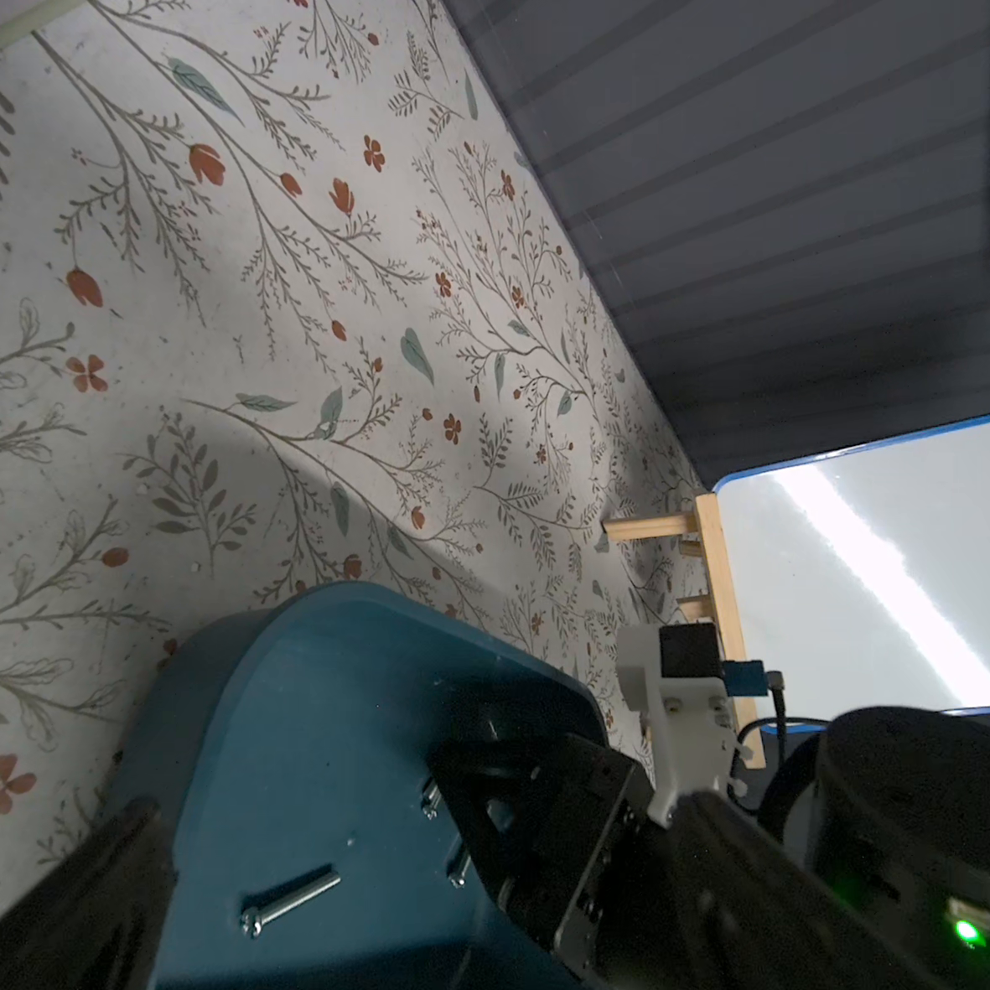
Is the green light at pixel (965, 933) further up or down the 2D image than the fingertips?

down

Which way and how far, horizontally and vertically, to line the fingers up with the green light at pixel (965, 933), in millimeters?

right 113; down 38

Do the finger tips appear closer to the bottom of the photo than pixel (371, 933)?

no

